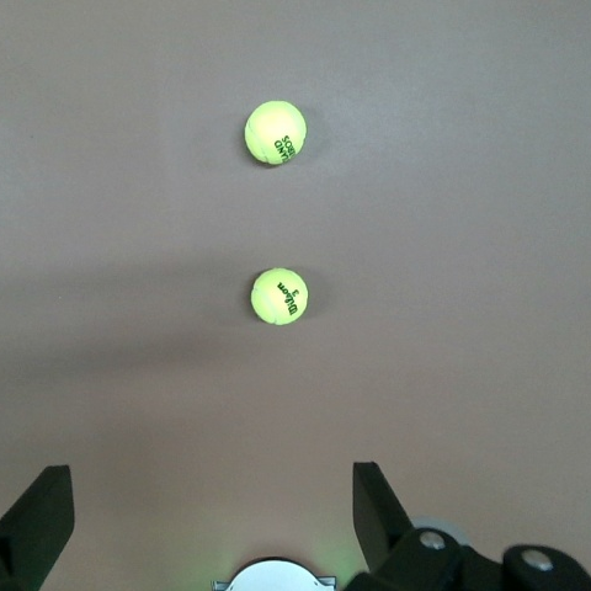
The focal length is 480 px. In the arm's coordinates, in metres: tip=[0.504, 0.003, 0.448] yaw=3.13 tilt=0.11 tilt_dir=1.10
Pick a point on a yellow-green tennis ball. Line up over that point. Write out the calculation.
Yellow-green tennis ball: pixel (275, 132)
Going straight down, the gripper lands at: (249, 267)
Gap right in the image ~ 0.030 m
Gap up in the image ~ 0.156 m
Image right, in the arm's axes = (cos(yaw), sin(yaw)) = (cos(3.13), sin(3.13)) = (-1.000, 0.012)
Image up, in the arm's axes = (-sin(yaw), cos(yaw)) = (-0.012, -1.000)
Move = gap right * image right + gap up * image up = 0.030 * (-1.000, 0.012) + 0.156 * (-0.012, -1.000) = (-0.032, -0.156) m
Target = tip + move = (0.504, 0.003) + (-0.032, -0.156) = (0.472, -0.153) m
Length of the move = sqrt((-0.032)**2 + (-0.156)**2) = 0.159 m
Already lined up (within 0.02 m)? 0.159 >= 0.02, so no
